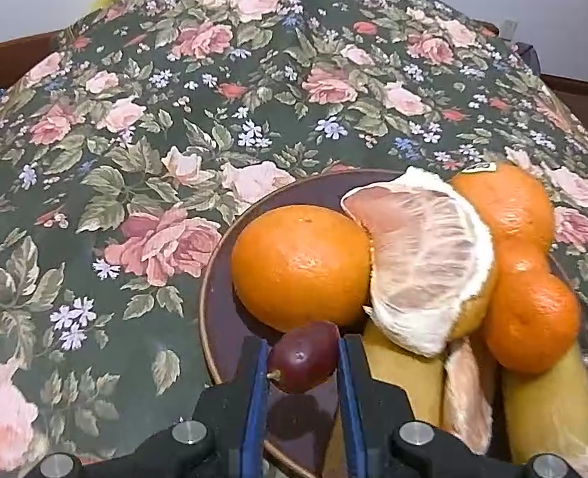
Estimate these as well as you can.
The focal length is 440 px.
(1) How far does the dark green floral cloth at (134, 150) lie from the point of view of this shot? [inches]
Solution: The photo places the dark green floral cloth at (134, 150) at a depth of 10.6 inches.
(2) What is the distance between the camera and the peeled pomelo segment at (423, 264)? [inches]
Solution: The camera sees the peeled pomelo segment at (423, 264) at a depth of 6.1 inches.
(3) Depth-wise, which is further back, the brown plate at (214, 307) or the dark red grape at (303, 364)?
Solution: Ranking the brown plate at (214, 307) and the dark red grape at (303, 364) by depth, the farther comes out as the brown plate.
